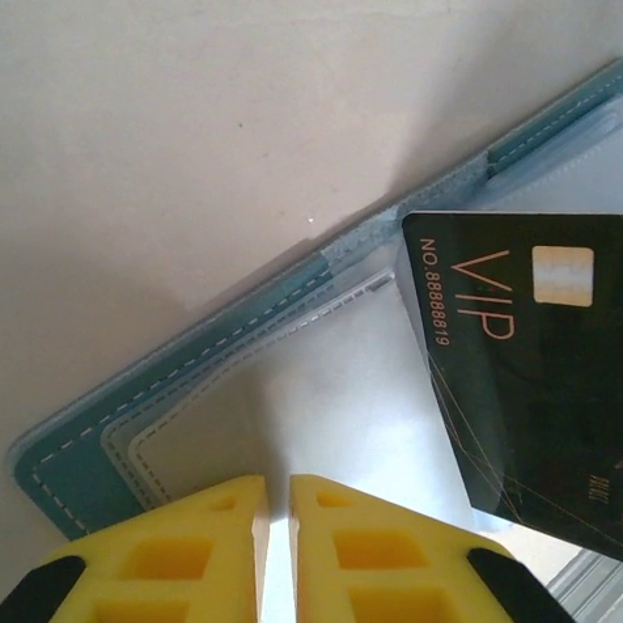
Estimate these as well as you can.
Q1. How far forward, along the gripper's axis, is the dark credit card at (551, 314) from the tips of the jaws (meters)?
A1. approximately 0.006 m

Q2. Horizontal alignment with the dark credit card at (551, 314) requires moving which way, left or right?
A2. right

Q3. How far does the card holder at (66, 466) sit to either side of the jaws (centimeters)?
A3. 3.2 cm left

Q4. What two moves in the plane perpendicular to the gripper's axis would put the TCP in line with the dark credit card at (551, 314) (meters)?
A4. 0.045 m right, 0.035 m up

